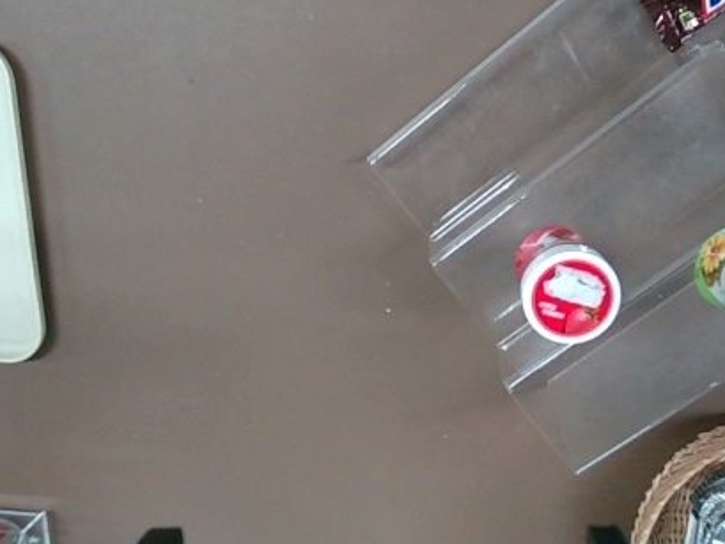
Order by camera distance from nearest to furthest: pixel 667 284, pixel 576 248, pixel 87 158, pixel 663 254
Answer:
pixel 576 248
pixel 667 284
pixel 663 254
pixel 87 158

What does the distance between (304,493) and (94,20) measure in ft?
1.386

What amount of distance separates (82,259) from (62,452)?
18.5 centimetres

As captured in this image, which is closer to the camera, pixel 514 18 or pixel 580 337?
pixel 580 337

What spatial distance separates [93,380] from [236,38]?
31.6 cm

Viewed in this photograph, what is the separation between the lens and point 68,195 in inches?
22.72

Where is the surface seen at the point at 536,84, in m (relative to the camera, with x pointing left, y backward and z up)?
(-0.130, -0.503, 0.140)

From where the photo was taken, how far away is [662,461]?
21.98 inches

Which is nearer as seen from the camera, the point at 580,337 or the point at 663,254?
the point at 580,337

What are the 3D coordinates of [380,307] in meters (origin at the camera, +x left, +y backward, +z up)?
(-0.016, -0.563, -0.030)

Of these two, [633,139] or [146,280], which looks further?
[146,280]

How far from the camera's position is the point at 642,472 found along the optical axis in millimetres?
563

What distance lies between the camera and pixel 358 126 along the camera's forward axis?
53.0 cm

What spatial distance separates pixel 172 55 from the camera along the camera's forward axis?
1.764 ft

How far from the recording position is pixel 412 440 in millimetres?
587

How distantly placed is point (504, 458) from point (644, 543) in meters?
0.132

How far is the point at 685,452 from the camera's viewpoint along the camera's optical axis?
20.84 inches

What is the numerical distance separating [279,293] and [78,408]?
21.6 cm

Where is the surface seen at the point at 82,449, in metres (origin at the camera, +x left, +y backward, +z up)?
(0.250, -0.635, -0.160)

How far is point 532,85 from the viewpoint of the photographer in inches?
19.80

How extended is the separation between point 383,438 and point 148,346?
216 millimetres

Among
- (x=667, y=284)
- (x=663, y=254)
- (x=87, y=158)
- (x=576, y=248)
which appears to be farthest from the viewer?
(x=87, y=158)

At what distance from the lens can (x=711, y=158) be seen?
0.492 meters
